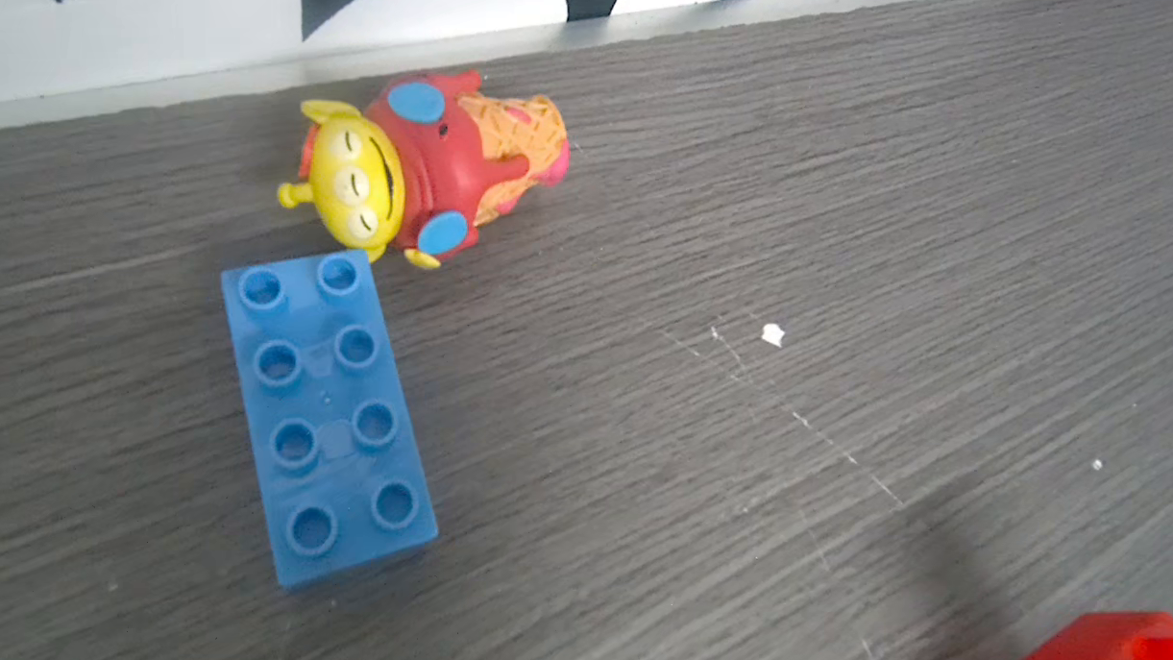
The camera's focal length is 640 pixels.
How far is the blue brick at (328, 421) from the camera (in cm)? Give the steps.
Actual span ≈ 6.0 cm
Edge pixels: (294, 261), (360, 564)
Span in the image = √((360 - 294)² + (564 - 261)²) = 310 px
Depth = focal length · actual span / span in the image = 640 · 6.0 / 310 = 12.4 cm
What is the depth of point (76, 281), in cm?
15.6
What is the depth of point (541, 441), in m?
0.17
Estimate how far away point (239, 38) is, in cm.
19.7
